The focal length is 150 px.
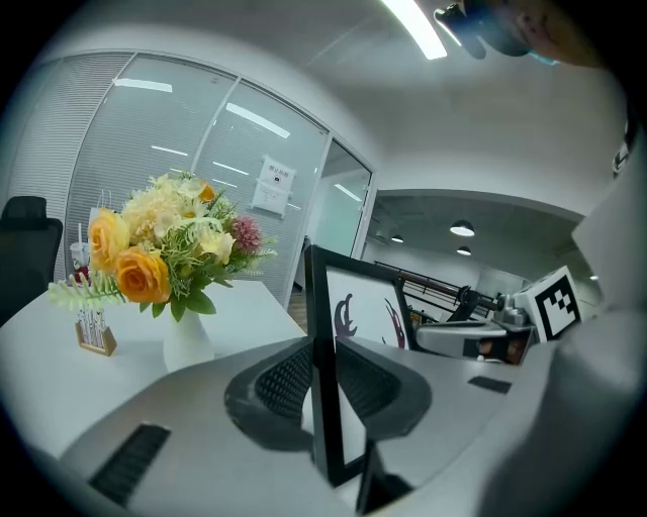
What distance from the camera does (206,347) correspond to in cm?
22.1

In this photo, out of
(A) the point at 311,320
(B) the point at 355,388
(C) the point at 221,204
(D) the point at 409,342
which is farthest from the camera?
(C) the point at 221,204

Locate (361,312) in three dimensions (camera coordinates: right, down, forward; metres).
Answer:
(0.039, 0.052, 0.145)

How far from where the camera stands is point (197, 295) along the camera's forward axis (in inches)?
6.31

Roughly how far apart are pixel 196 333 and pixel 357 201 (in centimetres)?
236.0

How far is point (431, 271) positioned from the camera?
15.924ft

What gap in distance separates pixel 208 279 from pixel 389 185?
8.233 feet

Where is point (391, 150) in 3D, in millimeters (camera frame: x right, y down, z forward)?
(1143, -1804, 2060)

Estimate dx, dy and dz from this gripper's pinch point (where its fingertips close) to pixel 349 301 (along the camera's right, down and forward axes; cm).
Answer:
(1.8, -1.3, 3.4)

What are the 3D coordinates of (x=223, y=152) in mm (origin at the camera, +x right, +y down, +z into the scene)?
(-787, -864, 946)

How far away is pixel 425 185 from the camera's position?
5.452 feet

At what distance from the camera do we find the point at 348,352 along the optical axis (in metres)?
0.09

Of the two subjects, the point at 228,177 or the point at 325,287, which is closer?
the point at 325,287

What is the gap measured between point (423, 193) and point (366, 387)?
7.928 feet

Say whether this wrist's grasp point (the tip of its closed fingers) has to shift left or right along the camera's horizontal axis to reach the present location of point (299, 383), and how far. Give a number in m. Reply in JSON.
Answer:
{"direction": "left", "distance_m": 0.022}

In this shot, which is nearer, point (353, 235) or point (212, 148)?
point (212, 148)

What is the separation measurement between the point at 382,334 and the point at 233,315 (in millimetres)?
530

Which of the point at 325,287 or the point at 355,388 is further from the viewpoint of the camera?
the point at 325,287

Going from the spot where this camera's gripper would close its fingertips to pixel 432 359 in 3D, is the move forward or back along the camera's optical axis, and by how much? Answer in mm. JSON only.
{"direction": "back", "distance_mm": 52}

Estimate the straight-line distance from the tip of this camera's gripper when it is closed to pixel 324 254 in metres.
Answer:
0.07

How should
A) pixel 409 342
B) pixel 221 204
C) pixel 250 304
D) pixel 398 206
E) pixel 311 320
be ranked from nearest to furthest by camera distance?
pixel 311 320 → pixel 409 342 → pixel 221 204 → pixel 250 304 → pixel 398 206

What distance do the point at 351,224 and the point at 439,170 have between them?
4.729 feet

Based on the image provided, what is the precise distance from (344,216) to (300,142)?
1.29 meters

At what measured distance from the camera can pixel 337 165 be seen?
205.6cm

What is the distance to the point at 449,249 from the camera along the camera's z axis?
174.85 inches

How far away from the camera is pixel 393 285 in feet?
0.65

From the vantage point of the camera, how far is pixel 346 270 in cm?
15.6
